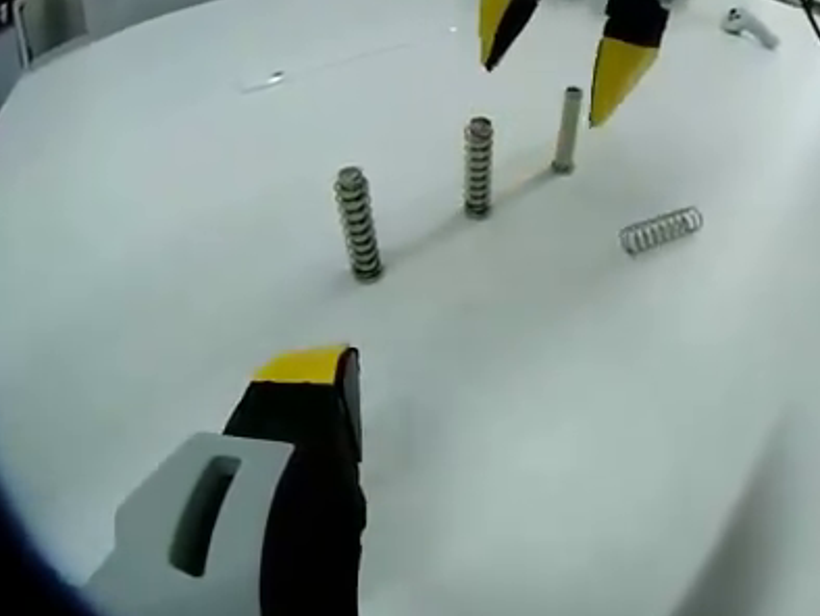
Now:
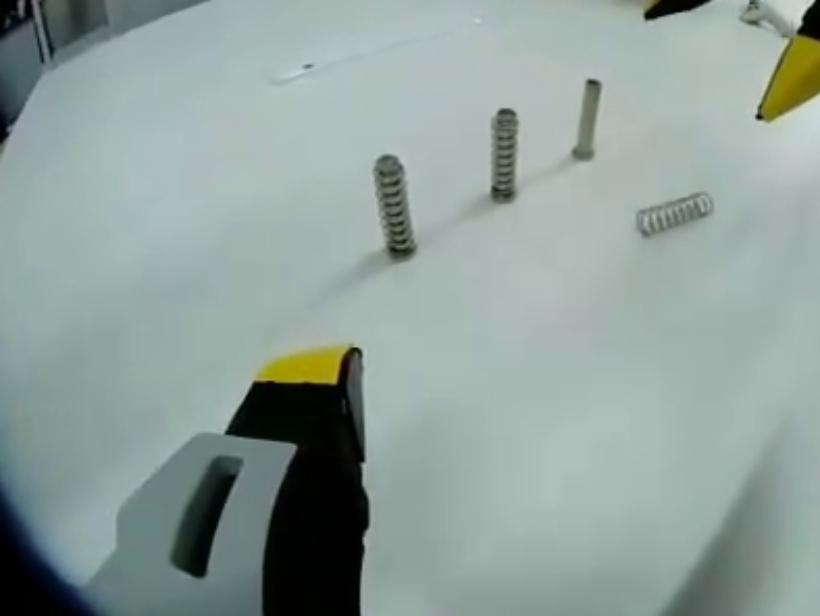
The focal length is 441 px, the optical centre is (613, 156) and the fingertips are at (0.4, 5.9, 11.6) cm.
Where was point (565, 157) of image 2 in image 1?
[543, 170]
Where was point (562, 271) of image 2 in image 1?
[543, 293]
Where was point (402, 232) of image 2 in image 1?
[368, 251]
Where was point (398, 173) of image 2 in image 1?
[362, 188]
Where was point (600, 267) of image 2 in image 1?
[584, 285]
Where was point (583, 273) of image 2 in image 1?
[565, 295]
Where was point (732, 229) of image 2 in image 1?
[721, 245]
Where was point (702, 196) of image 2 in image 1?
[691, 211]
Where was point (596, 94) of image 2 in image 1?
[576, 103]
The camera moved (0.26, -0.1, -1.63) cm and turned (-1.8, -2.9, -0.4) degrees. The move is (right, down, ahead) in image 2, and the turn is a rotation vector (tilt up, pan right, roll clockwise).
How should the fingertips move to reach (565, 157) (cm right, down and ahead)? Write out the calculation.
In image 1: (543, 170)
Lens distortion: small
Corrected for the turn = (543, 170) rotated by (1.8, 2.9, 0.4) degrees = (566, 156)
Parallax in x = 566 - 565 = 1 px, too small to triangulate
Depth ~ 31.9 cm
Right of the camera = (x - centre x) * depth / focal length = (565 - 613) * 31.9 / 441 = -3.5 cm
Down from the camera = (y - centre y) * depth / focal length = (157 - 156) * 31.9 / 441 = 0.1 cm
Offset = (right, down, depth) - fingertips = (-3.5, 0.1, 31.9) - (0.4, 5.9, 11.6) = (-3.9, -5.8, 20.3) cm
Between the fingers? no
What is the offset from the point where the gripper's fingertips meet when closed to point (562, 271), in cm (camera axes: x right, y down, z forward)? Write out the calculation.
In image 1: (543, 293)
Lens distortion: small
Corrected for the turn = (543, 293) rotated by (1.8, 2.9, 0.4) degrees = (565, 277)
Parallax in y = 277 - 271 = 6 px, too small to triangulate
Depth ~ 22.6 cm
Right of the camera ~ -2.7 cm
Down from the camera ~ 6.1 cm
Offset = (right, down, depth) - fingertips = (-2.7, 6.1, 22.6) - (0.4, 5.9, 11.6) = (-3.1, 0.2, 11.0) cm
Between the fingers? no
